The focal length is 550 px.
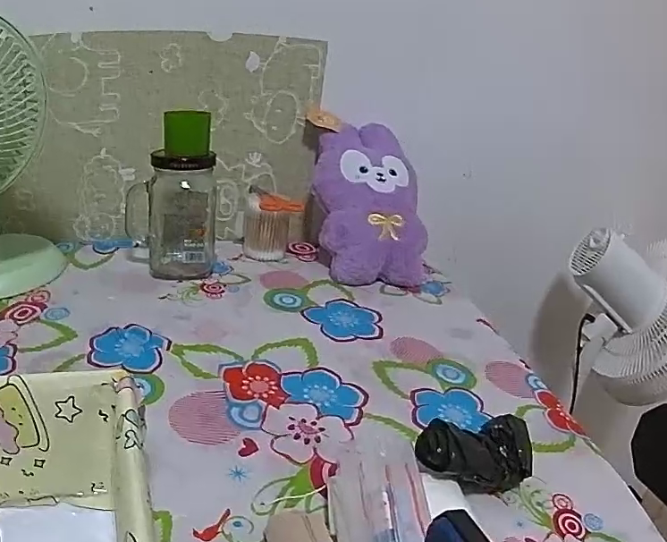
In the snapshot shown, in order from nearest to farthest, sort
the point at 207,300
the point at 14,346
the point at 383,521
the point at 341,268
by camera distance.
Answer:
the point at 383,521
the point at 14,346
the point at 207,300
the point at 341,268

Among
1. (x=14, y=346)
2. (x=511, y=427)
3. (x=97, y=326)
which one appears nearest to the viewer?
(x=511, y=427)

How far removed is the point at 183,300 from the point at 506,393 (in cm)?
33.6

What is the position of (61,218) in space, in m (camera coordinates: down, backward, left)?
(-0.079, -0.676, 0.360)

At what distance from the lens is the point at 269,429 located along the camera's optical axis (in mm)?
385

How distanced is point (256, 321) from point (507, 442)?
274 mm

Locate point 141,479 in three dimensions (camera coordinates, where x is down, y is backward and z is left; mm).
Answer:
(82, -195, 74)

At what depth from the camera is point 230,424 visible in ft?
1.255

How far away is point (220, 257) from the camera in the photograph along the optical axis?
27.01 inches

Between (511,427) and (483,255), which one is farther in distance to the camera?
(483,255)

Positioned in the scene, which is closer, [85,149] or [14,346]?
[14,346]

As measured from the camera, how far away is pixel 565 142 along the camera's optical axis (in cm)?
84.0

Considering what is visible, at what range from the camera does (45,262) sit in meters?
0.575

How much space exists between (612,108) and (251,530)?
0.884m

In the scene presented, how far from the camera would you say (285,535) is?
28.1 centimetres

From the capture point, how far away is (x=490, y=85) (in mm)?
772

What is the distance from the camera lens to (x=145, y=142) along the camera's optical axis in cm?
67.5

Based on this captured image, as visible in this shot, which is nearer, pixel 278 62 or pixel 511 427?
pixel 511 427

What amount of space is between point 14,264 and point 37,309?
88 mm

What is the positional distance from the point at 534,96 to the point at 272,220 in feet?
1.534

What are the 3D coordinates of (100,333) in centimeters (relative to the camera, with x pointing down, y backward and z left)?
(5.5, -47.4, 21.4)

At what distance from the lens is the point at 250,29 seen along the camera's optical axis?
0.658m

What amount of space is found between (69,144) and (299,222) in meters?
0.331
